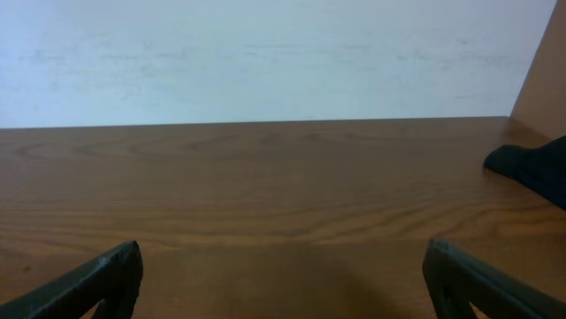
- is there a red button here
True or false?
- false
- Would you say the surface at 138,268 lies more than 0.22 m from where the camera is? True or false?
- false
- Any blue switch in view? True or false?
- false
